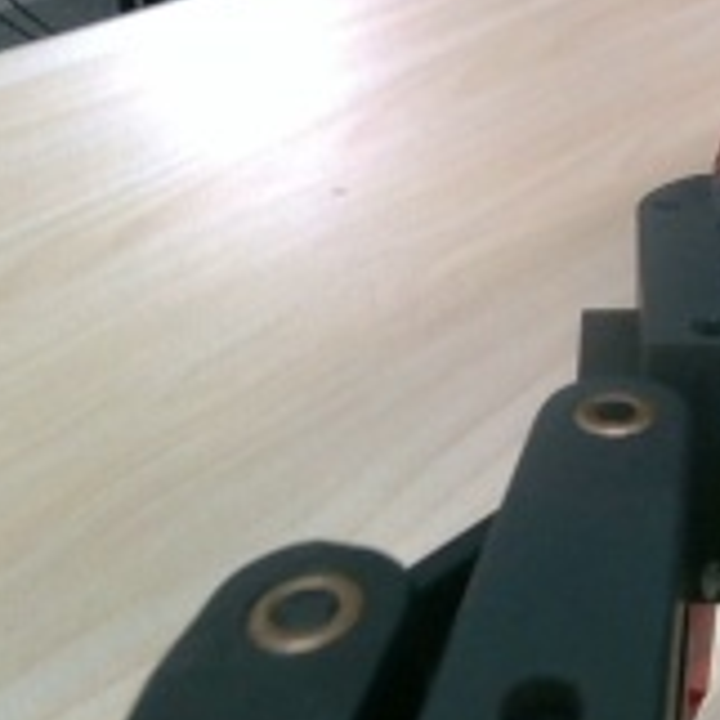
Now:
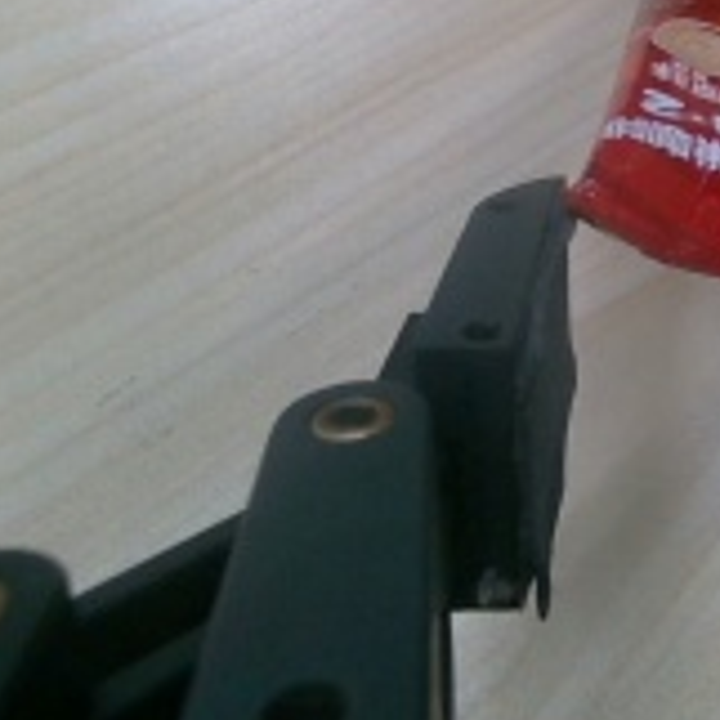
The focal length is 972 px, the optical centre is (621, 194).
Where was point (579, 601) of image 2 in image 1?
out of view
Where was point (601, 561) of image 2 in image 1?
out of view
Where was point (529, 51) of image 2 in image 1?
hidden
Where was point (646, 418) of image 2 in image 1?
out of view
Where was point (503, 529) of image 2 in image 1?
on the gripper
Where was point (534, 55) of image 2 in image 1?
hidden
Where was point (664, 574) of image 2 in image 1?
out of view
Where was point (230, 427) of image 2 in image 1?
out of view
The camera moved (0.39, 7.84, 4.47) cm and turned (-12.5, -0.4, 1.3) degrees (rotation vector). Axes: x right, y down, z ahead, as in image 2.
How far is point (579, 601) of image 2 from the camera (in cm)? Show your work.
In image 1: out of view, so can't triangulate
Estimated depth: about 14.2 cm
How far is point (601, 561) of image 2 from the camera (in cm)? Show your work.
In image 1: out of view, so can't triangulate
Estimated depth: about 14.5 cm
